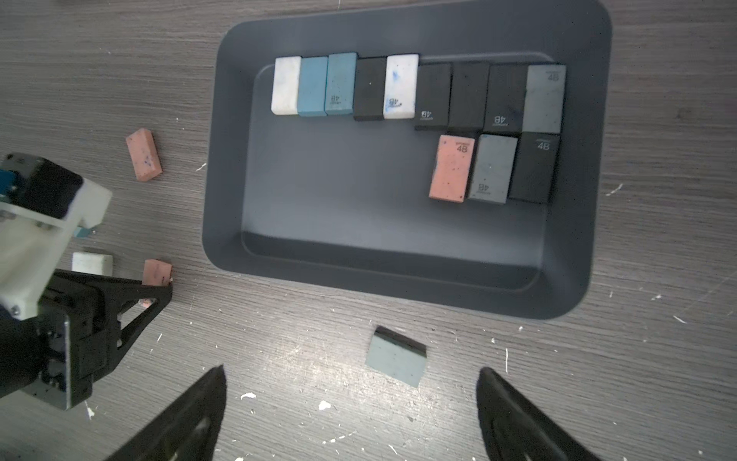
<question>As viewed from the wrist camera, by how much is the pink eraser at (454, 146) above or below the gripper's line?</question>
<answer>Up 2.2 in</answer>
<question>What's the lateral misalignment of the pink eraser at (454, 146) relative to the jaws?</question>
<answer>Right 2.8 in</answer>
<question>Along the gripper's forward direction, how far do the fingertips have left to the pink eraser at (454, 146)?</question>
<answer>5.4 in</answer>
